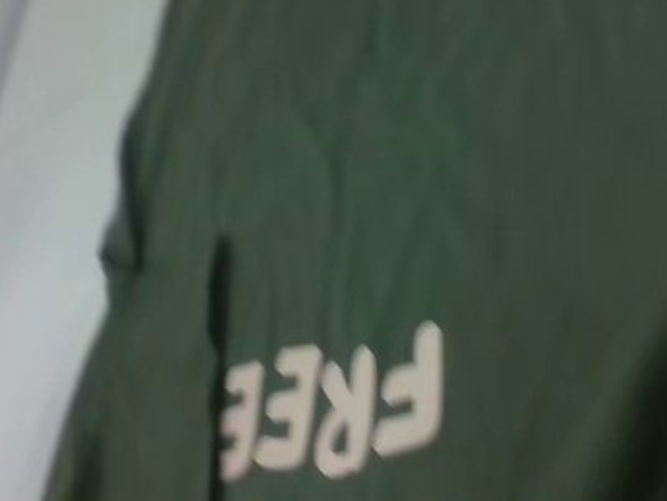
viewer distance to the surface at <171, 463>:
0.499 m
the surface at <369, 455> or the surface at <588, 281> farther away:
The surface at <369, 455>
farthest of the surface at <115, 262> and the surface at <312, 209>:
The surface at <115, 262>
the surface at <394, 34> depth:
0.478 m
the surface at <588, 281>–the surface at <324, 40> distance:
0.258 m
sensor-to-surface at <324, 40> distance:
0.532 m
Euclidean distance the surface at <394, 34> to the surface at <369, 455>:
0.206 m
